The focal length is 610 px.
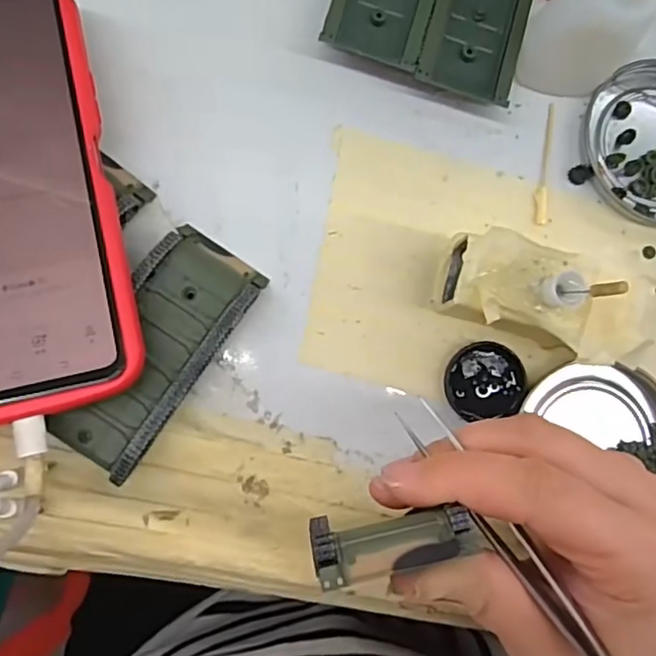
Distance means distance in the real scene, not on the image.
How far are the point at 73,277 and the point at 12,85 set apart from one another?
0.079m

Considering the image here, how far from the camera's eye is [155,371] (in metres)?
0.245

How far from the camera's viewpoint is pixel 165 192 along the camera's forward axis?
265mm

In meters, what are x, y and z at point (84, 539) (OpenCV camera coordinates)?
(-0.094, 0.082, 0.249)

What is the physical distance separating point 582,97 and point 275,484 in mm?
227

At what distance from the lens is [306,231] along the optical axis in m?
0.268

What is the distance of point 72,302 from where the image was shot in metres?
0.225

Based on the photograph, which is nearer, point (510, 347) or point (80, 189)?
point (80, 189)

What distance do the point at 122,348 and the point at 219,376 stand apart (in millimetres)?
49

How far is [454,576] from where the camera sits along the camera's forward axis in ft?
0.539

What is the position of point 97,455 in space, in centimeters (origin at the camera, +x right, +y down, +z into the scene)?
(-8.6, 4.7, 23.9)

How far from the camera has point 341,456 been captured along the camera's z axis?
0.263 m

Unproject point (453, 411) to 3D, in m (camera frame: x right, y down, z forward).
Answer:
(0.055, 0.036, 0.263)

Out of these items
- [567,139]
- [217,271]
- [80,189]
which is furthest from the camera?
[567,139]

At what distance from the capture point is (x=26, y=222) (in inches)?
8.98

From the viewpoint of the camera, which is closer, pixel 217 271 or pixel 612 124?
pixel 217 271

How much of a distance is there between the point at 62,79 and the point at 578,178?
0.224 meters

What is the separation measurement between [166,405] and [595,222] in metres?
0.207

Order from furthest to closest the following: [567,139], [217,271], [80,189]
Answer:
[567,139] > [217,271] > [80,189]

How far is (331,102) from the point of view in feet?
0.894

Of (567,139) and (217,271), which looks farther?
(567,139)

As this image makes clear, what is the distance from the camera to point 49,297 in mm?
224

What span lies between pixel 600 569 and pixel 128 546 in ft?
0.579
